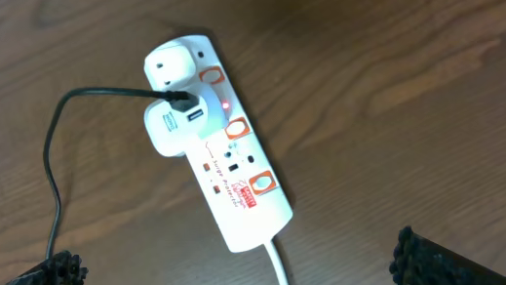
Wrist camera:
[INFO] fingertips → the white adaptor near x=206, y=133: 18 cm
